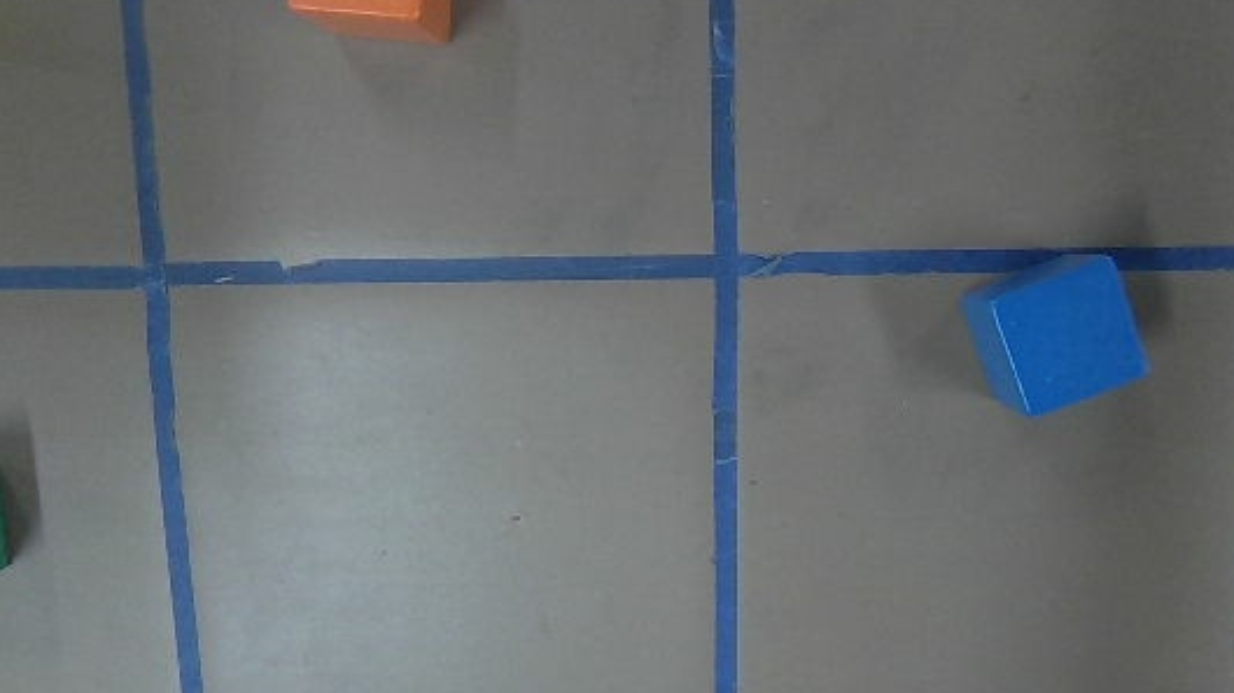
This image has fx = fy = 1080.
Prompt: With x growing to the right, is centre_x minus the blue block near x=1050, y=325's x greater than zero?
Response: no

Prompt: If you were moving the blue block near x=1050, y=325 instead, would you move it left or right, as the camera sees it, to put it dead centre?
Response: left

